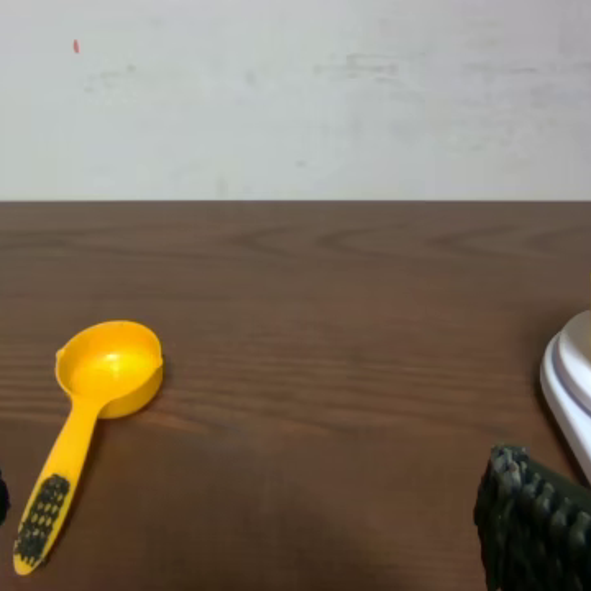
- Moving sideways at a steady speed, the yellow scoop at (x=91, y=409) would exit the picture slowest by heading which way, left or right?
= right
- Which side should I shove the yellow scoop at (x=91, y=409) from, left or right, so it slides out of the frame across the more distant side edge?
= left
